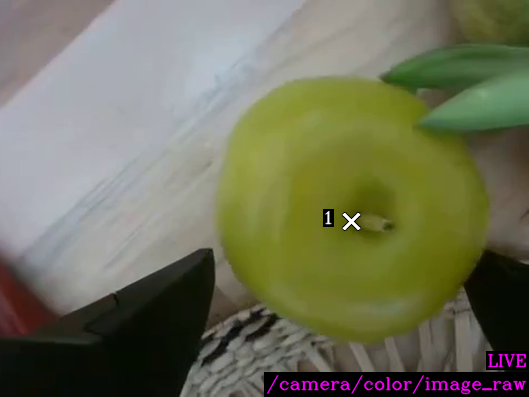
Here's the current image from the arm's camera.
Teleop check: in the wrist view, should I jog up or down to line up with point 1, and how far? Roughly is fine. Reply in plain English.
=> In the end effector frame, the vertical misalignment between the approach axis and point 1 is 1 inch up.
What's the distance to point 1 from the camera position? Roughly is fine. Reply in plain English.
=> Point 1 lies at roughly 3 inches from the camera.
